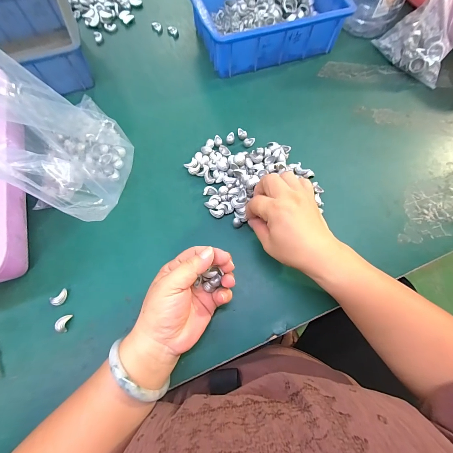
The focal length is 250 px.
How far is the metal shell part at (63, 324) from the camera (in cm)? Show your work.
Edge pixels: (67, 314), (59, 332)
Real span ≈ 2.3 cm
Span in the image = sqrt((67 - 59)^2 + (332 - 314)^2) = 20 px
Depth = focal length * real span / span in the image = 250 * 2.3 / 20 = 28.8 cm
